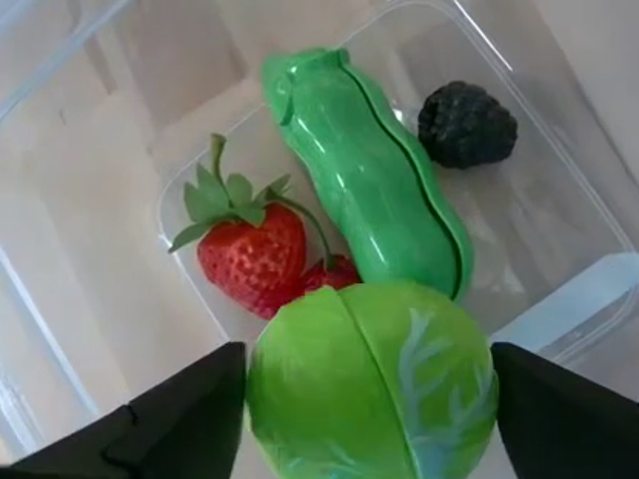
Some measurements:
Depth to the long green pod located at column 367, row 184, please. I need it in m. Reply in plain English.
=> Along the camera's viewing axis, the long green pod located at column 367, row 184 is 0.129 m out.
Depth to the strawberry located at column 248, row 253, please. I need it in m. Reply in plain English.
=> Along the camera's viewing axis, the strawberry located at column 248, row 253 is 0.135 m out.
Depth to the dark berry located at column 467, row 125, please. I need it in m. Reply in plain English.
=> Along the camera's viewing axis, the dark berry located at column 467, row 125 is 0.133 m out.
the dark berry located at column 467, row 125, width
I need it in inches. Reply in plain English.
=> The width of the dark berry located at column 467, row 125 is 1.1 in.
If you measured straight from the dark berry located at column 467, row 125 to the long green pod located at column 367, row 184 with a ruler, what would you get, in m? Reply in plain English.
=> distance from the dark berry located at column 467, row 125 to the long green pod located at column 367, row 184 is roughly 0.032 m
